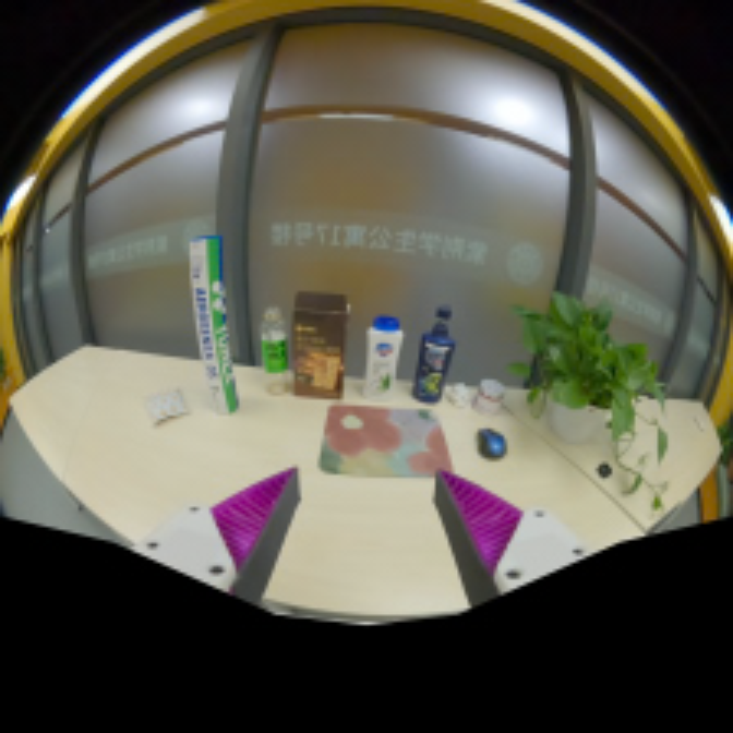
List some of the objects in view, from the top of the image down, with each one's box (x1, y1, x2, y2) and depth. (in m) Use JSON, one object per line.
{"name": "tall white green box", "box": [190, 236, 239, 416], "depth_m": 0.419}
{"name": "brown box", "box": [291, 291, 347, 399], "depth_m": 0.591}
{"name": "dark blue pump bottle", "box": [412, 304, 455, 402], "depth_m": 0.635}
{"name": "white bottle with blue cap", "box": [363, 314, 402, 399], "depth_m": 0.621}
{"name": "small white container", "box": [471, 380, 504, 416], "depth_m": 0.651}
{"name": "white tissue packet", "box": [147, 389, 187, 425], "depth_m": 0.546}
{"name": "floral mouse pad", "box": [321, 406, 452, 478], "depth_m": 0.572}
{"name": "computer mouse", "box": [478, 429, 507, 458], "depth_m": 0.539}

